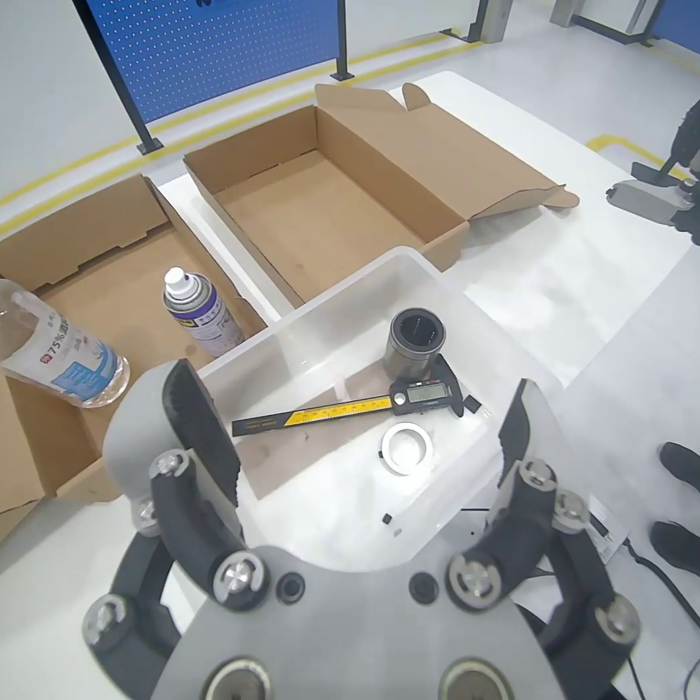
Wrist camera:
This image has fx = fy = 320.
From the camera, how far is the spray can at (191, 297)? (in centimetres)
Around 26.7 centimetres.
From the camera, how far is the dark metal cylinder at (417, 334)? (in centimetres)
Around 30.8 centimetres.
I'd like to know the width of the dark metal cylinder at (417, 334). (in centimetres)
Around 4.6 centimetres.
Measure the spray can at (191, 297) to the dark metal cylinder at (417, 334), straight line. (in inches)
Around 8.1 inches.
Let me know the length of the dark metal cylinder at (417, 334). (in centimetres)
Around 7.1 centimetres.
